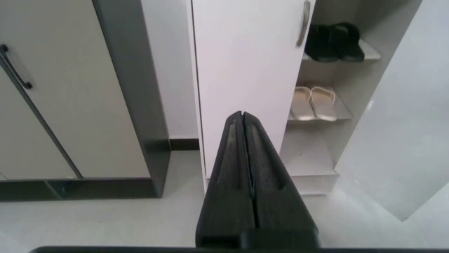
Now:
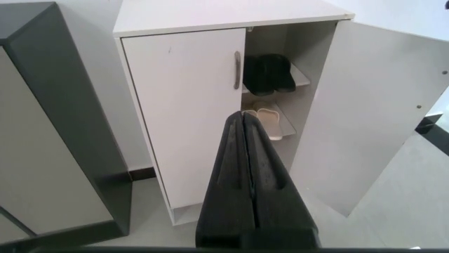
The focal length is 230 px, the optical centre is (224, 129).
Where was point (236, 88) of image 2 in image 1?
[298, 45]
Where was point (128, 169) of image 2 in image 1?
[169, 137]
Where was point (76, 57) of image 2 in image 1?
[140, 11]
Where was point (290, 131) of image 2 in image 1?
[345, 115]
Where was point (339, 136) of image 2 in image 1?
[409, 120]
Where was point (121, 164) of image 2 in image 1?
[164, 131]
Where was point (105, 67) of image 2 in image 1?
[164, 25]
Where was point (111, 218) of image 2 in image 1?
[149, 176]
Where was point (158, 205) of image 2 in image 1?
[194, 177]
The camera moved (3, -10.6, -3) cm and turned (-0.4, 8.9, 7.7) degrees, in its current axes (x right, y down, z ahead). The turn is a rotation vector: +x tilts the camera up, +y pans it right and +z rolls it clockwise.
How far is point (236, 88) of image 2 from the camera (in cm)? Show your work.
Match in image 1: (298, 45)
Lens distortion: small
Corrected for the turn = (298, 45) rotated by (0.4, -8.9, -7.7) degrees = (249, 39)
Disparity in y = 39 - 88 = -49 px
Pixels from centre = 39 - 129 = -90 px
Depth = (focal length * move down - pixels from centre * move ahead) / disparity = (230 * (-10.6) - (-90) * (-3)) / (-49) = (-2438 - 270) / (-49) = -2708 / (-49) = 55.3 cm
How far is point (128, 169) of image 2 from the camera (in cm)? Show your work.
Match in image 1: (169, 137)
Lens distortion: small
Corrected for the turn = (169, 137) rotated by (0.4, -8.9, -7.7) degrees = (131, 146)
Disparity in y = 146 - 169 = -23 px
Pixels from centre = 146 - 129 = 17 px
Depth = (focal length * move down - pixels from centre * move ahead) / disparity = (230 * (-10.6) - 17 * (-3)) / (-23) = (-2438 - (-51)) / (-23) = -2387 / (-23) = 103.8 cm
